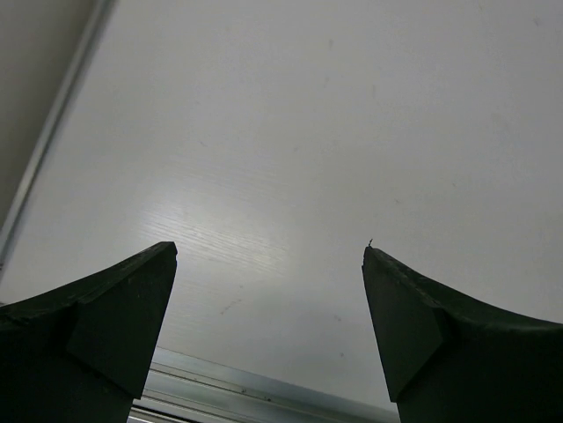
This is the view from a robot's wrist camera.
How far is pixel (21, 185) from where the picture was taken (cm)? 42.5 cm.
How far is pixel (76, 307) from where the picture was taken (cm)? 7.9 cm.
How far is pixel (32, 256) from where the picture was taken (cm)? 40.1 cm.
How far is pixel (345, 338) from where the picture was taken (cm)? 39.9 cm.
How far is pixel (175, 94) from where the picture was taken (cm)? 44.6 cm.
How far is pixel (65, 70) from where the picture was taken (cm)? 46.0 cm.
